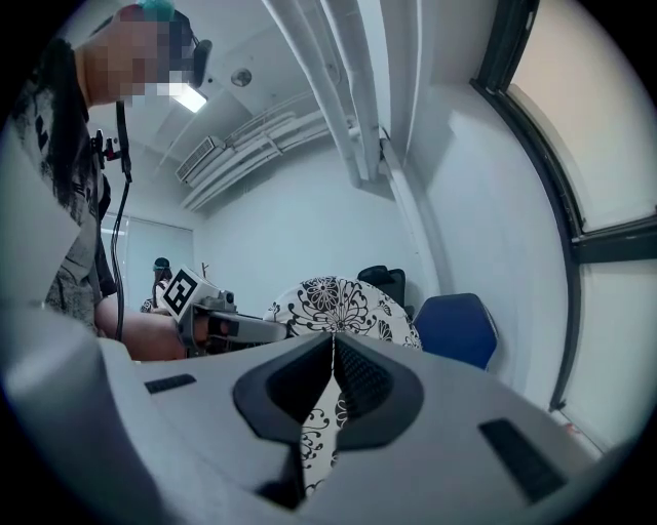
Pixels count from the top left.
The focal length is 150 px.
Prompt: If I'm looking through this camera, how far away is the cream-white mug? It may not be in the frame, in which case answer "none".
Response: none

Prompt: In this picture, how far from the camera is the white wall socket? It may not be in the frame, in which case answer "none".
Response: none

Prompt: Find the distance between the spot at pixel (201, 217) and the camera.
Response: ~8.0ft.

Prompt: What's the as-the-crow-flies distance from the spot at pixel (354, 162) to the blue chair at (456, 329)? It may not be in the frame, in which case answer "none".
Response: ~4.7ft.

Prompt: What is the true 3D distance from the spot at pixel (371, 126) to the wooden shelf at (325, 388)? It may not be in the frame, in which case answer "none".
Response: none

